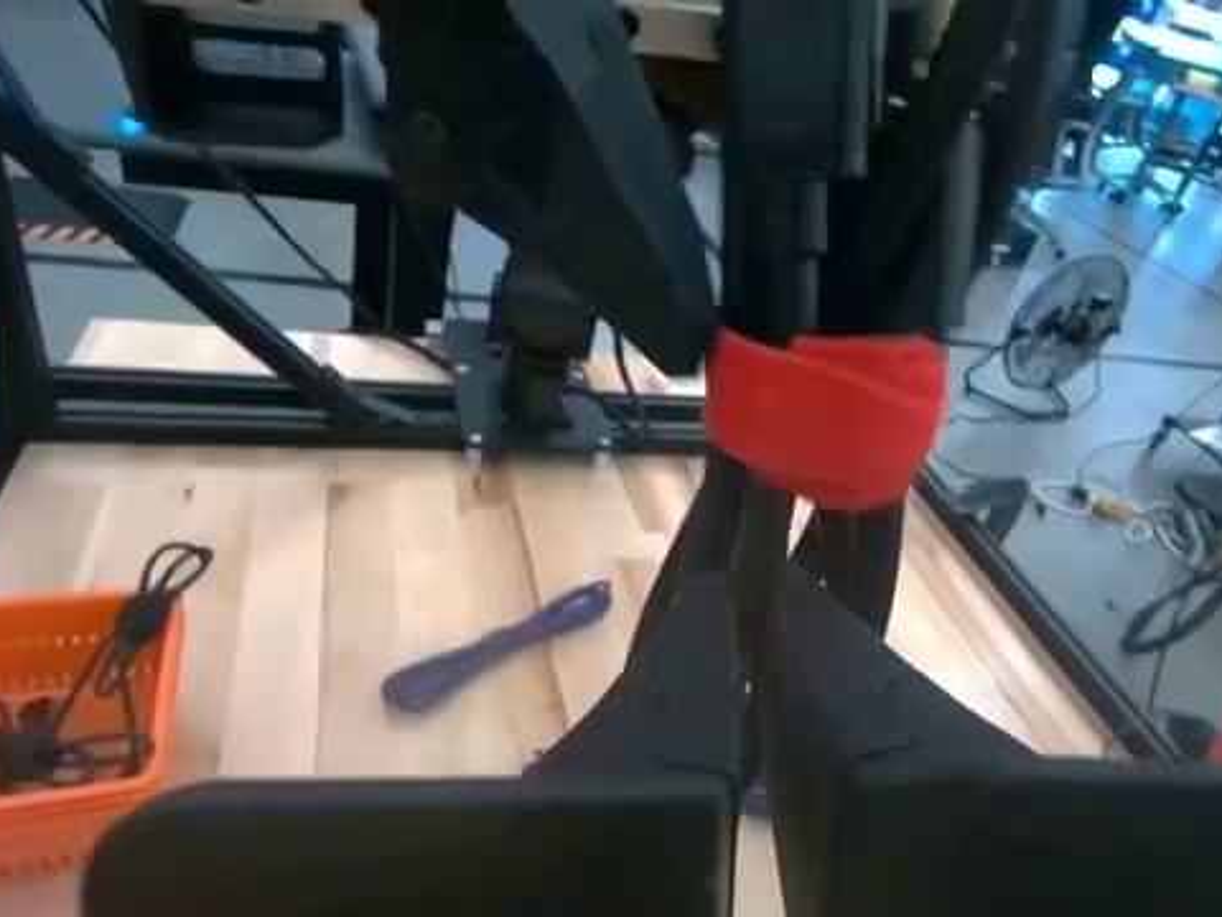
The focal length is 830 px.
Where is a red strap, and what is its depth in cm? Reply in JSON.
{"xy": [826, 406], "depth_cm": 10.0}
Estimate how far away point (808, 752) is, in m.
0.072
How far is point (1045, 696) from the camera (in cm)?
59.7
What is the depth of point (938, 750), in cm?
6.2
